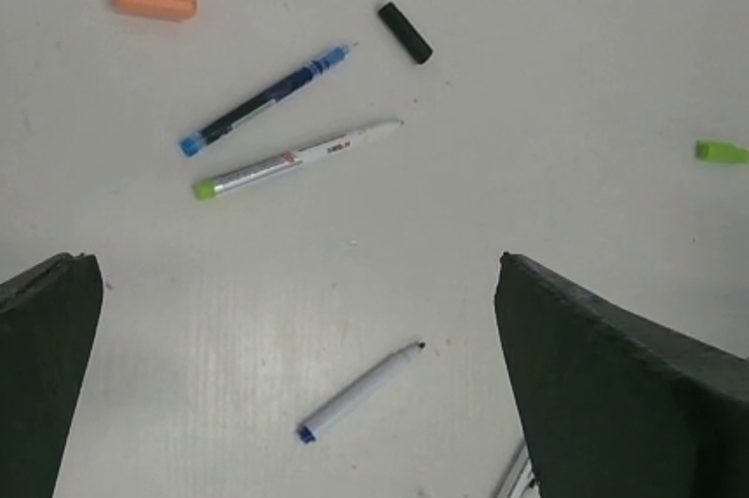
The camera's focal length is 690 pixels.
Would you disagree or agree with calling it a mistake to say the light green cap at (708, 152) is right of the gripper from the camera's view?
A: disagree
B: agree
A
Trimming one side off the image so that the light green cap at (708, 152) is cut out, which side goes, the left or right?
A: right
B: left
A
